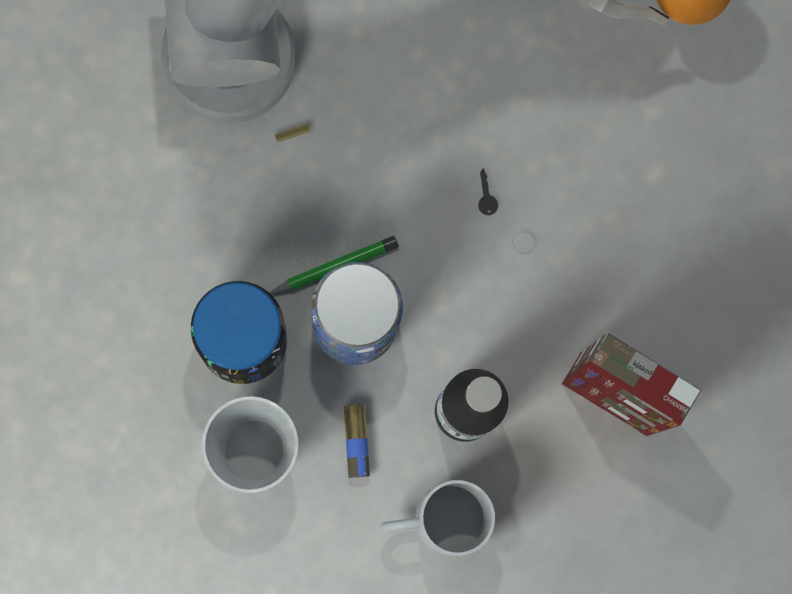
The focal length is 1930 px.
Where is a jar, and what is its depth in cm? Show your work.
Pixel: (356, 312)
Endpoints: (312, 313), (402, 313)
Apparent size = 402 - 312 = 90 px
Real size ≈ 8.3 cm
Distance from the camera = focal length · real size / apparent size = 1930 · 8.3 / 90 = 178.0 cm
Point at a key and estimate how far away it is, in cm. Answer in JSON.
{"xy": [486, 198], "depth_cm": 193.1}
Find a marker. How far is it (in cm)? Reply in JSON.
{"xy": [325, 267], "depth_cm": 190.7}
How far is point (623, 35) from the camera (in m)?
1.96
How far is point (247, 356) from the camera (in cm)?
176.9
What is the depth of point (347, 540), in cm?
188.7
